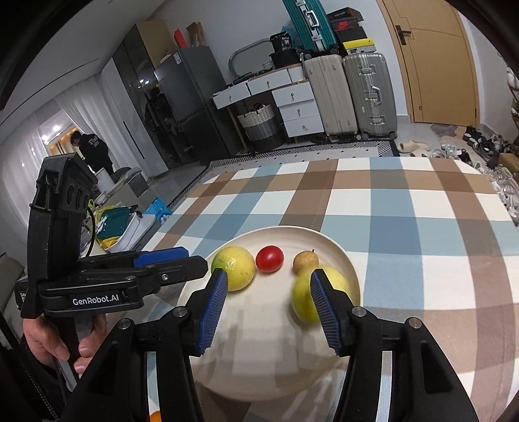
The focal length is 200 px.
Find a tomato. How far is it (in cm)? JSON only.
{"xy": [269, 258], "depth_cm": 21.8}
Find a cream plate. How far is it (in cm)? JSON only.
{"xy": [262, 355], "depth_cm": 15.8}
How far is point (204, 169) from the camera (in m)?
2.355
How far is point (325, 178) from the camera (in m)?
0.352
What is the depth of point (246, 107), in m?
2.052
